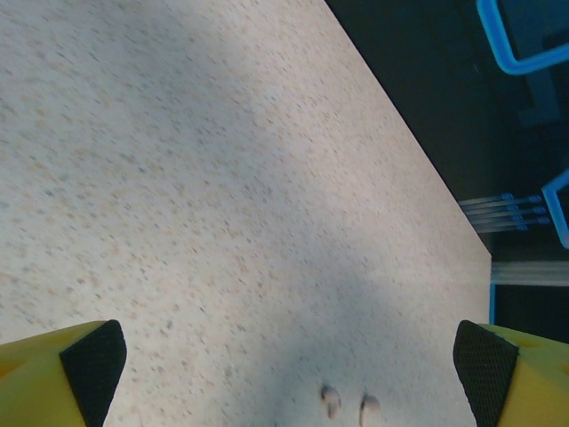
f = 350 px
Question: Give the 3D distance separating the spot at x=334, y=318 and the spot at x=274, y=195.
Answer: 5.8 in

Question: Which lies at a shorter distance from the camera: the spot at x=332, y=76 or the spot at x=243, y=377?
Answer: the spot at x=243, y=377

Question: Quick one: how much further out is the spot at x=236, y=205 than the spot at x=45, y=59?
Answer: 3.5 in

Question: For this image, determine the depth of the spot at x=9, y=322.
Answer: 6.8 in

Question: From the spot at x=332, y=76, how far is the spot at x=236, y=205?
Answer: 8.8 in

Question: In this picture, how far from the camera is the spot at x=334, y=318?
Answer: 14.3 in

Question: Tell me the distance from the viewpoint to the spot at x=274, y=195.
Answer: 12.6 in

